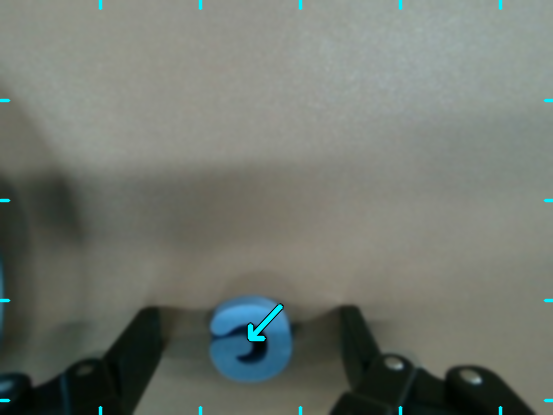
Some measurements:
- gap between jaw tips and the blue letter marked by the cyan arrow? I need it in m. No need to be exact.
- approx. 0.02m
